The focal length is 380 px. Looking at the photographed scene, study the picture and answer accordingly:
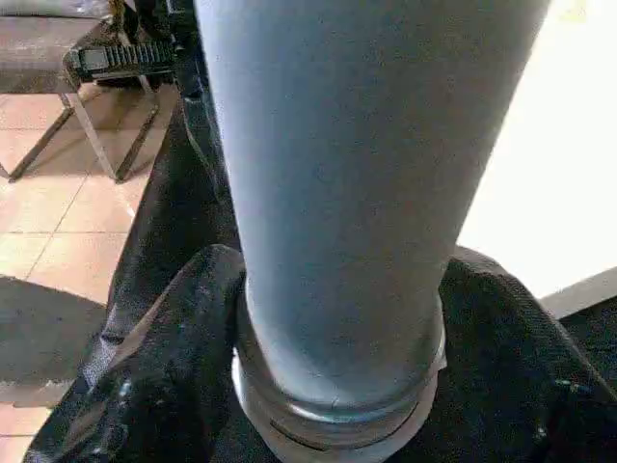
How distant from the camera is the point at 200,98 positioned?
0.202m

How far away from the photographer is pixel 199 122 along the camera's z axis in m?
0.201

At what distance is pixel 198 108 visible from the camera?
0.202 m

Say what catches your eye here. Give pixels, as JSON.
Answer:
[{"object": "threaded collar", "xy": [333, 415]}]
